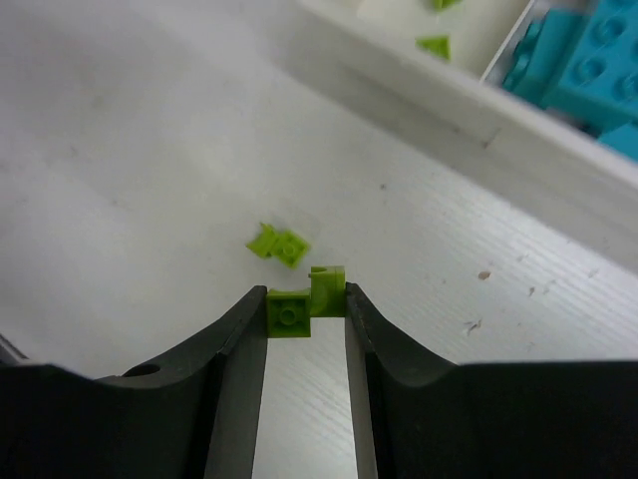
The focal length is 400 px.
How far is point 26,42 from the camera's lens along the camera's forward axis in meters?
0.255

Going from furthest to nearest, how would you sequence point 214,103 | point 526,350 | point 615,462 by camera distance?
point 214,103 > point 526,350 > point 615,462

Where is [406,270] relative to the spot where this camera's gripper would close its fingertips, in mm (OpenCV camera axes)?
(51, -4, 62)

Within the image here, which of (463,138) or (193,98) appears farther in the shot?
(193,98)

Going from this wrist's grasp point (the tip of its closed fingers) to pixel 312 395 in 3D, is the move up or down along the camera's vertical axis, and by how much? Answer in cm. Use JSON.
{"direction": "down", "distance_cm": 6.6}

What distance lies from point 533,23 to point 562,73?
0.039 m

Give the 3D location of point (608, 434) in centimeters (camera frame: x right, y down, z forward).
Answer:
(2.2, 1.5, 3.0)

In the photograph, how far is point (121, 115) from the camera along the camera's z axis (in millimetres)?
242

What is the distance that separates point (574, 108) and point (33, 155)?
30.4 centimetres

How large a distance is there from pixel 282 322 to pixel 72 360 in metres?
0.186

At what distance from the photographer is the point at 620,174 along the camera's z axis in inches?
5.45

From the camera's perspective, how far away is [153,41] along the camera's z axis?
0.786 feet

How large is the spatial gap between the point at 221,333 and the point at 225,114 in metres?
0.168

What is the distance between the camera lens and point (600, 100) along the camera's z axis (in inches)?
5.69

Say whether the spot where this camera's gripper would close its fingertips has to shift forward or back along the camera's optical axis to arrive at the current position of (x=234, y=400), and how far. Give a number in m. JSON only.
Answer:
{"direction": "back", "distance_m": 0.068}

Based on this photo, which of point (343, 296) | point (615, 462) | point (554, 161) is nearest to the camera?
point (615, 462)

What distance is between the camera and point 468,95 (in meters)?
0.150

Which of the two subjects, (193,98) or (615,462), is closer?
(615,462)

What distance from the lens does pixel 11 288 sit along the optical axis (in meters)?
0.253

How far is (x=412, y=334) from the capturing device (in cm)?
21.1

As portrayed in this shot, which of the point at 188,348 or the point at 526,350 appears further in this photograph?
the point at 526,350

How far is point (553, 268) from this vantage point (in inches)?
7.85

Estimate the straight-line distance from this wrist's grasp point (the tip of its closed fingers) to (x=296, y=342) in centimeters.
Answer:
8.1

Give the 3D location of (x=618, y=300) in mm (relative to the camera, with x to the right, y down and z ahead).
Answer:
(148, 29, 194)

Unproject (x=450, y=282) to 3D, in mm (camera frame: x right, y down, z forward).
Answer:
(68, 21, 208)

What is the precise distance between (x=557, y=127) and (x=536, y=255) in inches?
3.18
